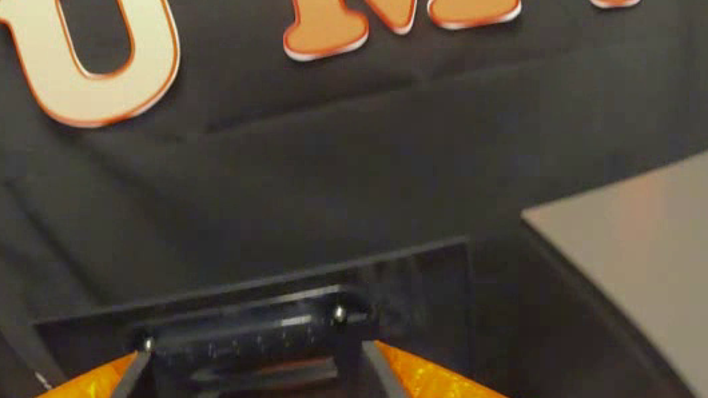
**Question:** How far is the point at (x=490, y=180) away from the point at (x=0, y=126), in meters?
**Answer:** Just about 0.799 meters.

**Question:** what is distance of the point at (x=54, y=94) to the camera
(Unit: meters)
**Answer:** That's 0.521 meters.

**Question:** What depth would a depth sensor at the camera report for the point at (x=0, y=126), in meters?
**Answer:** Somewhere near 0.523 meters.

